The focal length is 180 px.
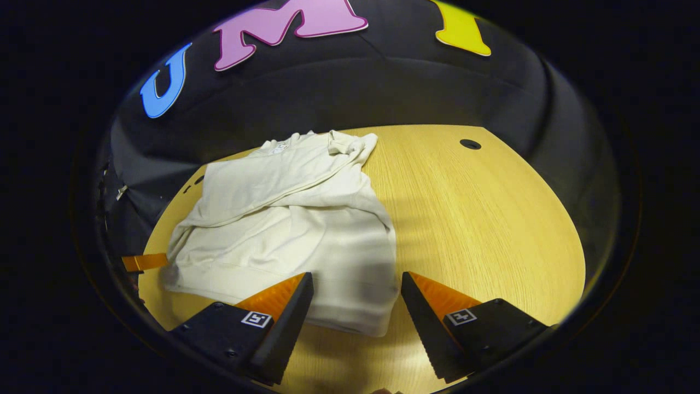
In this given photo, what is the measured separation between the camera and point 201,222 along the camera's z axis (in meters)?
0.271

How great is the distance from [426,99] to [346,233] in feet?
1.437

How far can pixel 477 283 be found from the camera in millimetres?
149

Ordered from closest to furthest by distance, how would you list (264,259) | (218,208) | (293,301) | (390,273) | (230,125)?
1. (293,301)
2. (390,273)
3. (264,259)
4. (218,208)
5. (230,125)

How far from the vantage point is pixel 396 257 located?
201 millimetres

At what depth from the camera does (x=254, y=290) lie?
0.170 metres

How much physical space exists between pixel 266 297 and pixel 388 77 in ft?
1.599

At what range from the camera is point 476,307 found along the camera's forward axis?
62 mm

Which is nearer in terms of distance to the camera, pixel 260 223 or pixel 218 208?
pixel 260 223

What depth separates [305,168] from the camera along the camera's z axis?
0.334 metres

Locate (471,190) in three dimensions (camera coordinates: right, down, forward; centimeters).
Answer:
(21.2, -2.2, 25.8)

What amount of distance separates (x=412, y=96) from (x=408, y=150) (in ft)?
0.588

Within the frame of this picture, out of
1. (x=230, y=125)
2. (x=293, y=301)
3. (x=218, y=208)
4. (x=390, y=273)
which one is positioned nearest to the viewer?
(x=293, y=301)

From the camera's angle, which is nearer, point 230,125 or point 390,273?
point 390,273

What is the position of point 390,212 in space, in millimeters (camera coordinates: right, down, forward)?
(59, 18, 255)

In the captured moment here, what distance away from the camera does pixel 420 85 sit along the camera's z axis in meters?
0.324

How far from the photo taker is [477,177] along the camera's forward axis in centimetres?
27.9

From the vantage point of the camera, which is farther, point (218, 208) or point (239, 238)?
point (218, 208)

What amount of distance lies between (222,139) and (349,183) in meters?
0.519

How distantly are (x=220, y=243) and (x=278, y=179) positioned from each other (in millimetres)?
181

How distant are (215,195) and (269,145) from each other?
0.253 m

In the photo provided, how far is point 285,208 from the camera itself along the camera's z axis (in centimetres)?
27.5

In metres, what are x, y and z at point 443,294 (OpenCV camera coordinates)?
(0.064, 0.073, 0.093)
